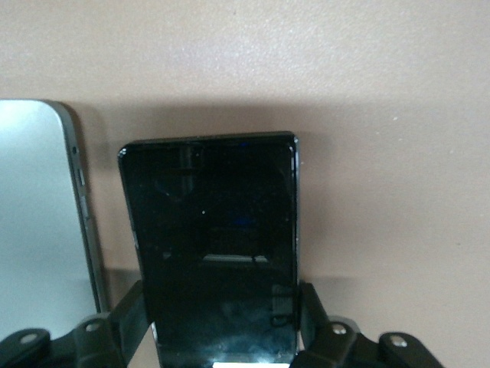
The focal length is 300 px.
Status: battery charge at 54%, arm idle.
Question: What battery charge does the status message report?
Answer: The status message reports a battery charge of 54%.

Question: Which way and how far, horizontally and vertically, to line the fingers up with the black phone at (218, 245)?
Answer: left: 0.1 cm, up: 3.8 cm

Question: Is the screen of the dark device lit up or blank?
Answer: The screen appears blank and dark, showing only reflections.

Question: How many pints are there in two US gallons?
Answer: 16 US pints

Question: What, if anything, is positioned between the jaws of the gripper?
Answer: A black, glossy, phone-like device

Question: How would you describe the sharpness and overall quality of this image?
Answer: The image is somewhat soft and grainy, although the main shapes remain clear.

